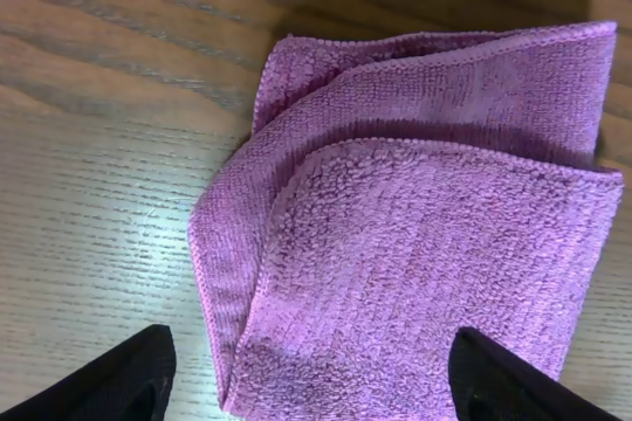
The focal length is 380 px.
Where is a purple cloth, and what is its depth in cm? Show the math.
Location: (405, 211)
Opposite edges: (188, 233), (611, 217)
Apparent size = sqrt((611 - 188)^2 + (233 - 217)^2) = 423 px
Real size ≈ 16.1 cm
Distance = focal length * real size / apparent size = 380 * 16.1 / 423 = 14.5 cm
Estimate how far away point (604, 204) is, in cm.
14.2
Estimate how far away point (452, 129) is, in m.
0.136
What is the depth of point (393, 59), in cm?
12.6
